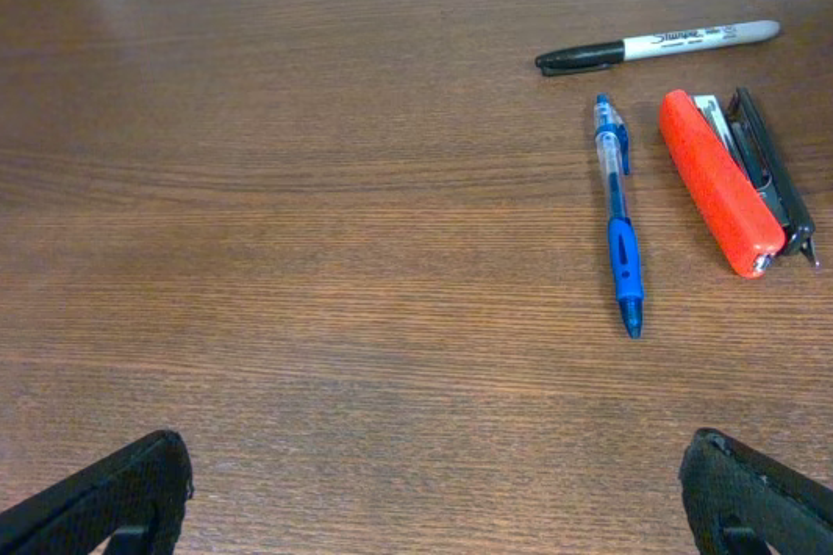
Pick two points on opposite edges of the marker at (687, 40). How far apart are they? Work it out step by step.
Physical size ≈ 13.6 cm
Edge pixels: (539, 66), (779, 24)
Size in pixels = √((779 - 539)² + (66 - 24)²) = 244 px
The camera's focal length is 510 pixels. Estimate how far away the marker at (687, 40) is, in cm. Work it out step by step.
Distance = focal length × physical size / size in pixels = 510 × 13.6 / 244 = 28.4 cm
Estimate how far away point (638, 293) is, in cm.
20.9
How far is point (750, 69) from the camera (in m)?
0.282
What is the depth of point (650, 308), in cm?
21.6
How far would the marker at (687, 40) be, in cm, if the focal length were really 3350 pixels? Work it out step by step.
Distance = focal length × physical size / size in pixels = 3350 × 13.6 / 244 = 186.7 cm
